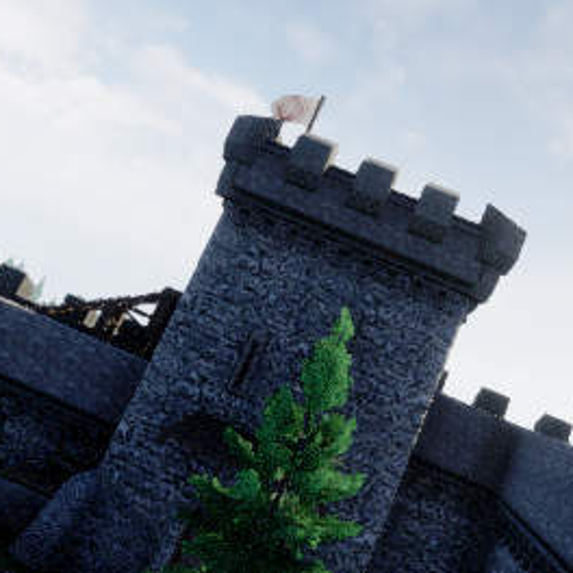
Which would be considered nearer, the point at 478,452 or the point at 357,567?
the point at 357,567

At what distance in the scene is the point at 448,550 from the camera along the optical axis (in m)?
27.0

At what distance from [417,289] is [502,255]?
11.0 ft

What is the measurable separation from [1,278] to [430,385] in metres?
21.6

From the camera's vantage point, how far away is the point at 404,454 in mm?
24900

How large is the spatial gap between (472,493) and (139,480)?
40.2 ft

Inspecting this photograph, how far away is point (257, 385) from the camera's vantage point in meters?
25.8

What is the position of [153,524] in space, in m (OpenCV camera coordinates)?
(-4.25, 7.94, 25.74)

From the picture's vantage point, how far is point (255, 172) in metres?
26.3

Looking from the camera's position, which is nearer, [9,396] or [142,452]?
[142,452]

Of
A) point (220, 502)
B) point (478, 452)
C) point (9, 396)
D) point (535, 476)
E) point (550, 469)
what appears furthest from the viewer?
point (9, 396)

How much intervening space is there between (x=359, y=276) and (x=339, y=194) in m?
3.16

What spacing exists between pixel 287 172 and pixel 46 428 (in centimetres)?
1431

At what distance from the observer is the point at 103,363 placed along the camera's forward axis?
29.9 m

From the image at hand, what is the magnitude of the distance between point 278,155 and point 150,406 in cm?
1012

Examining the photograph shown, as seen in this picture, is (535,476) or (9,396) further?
(9,396)

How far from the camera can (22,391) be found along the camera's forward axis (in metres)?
30.2

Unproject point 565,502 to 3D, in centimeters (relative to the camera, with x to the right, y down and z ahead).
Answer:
(741, 564, 1805)

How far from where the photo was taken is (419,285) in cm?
2527

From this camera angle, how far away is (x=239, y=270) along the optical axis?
26420 mm

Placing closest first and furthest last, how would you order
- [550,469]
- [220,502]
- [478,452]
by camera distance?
1. [220,502]
2. [550,469]
3. [478,452]

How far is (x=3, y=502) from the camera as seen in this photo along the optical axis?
27748 mm

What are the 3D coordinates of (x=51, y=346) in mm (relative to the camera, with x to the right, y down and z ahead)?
(-9152, 2227, 30243)
